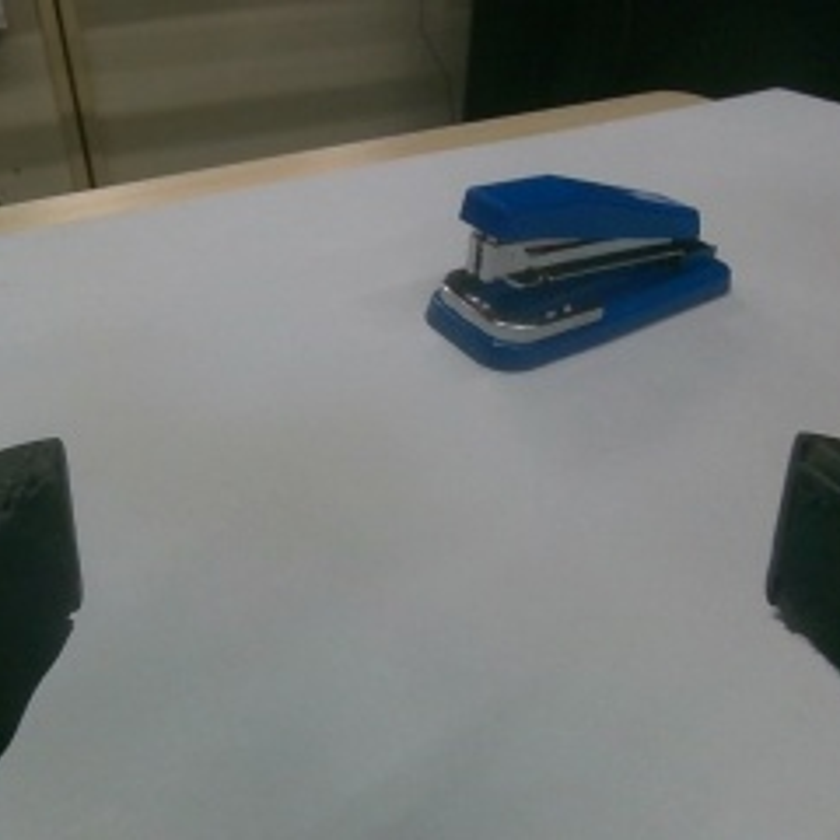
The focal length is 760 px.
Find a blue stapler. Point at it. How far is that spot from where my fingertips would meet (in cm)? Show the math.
Where the fingertips would meet: at (411, 471), depth ≈ 11.4 cm
Blue stapler: at (589, 260), depth ≈ 29.8 cm
Ahead = object depth - fingertip depth = 29.8 - 11.4 = 18.4 cm
Right of the fingertips ≈ 8.6 cm
Down from the fingertips ≈ -7.1 cm
Distance = √(ahead² + right² + down²) = √(18.4² + 8.6² + (-7.1)²) = 21.5 cm
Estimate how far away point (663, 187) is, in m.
0.43
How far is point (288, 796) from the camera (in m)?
0.16
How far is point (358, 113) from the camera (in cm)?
169.6
